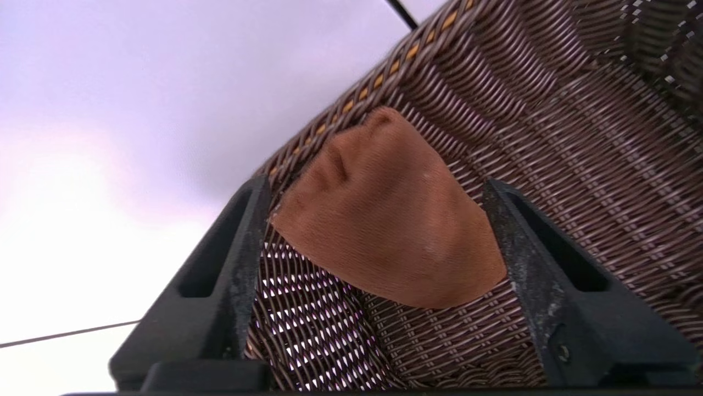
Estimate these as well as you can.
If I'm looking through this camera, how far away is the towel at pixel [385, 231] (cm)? The towel at pixel [385, 231] lies at roughly 16.0 cm from the camera.
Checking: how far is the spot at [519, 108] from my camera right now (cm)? In this image, the depth of the spot at [519, 108] is roughly 21.9 cm.
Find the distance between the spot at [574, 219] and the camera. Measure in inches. The range from the camera to the spot at [574, 219] is 8.3 in.
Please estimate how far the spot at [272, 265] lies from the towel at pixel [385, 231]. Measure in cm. From the spot at [272, 265] to the towel at pixel [385, 231] it is 11.7 cm.
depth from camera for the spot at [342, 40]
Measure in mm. The spot at [342, 40] sits 189 mm from the camera.
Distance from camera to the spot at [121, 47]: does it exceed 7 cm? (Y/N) Y.
